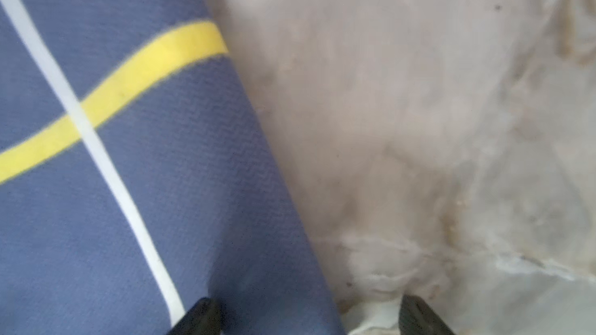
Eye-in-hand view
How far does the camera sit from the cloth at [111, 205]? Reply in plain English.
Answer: The camera sees the cloth at a depth of 0.095 metres.
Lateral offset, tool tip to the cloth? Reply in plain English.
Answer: The side-to-side move that centers the gripper on the cloth is 0.071 metres to the left.
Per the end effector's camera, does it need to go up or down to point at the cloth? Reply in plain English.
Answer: Per the wrist feed, pointing the jaws at the cloth needs a move up.
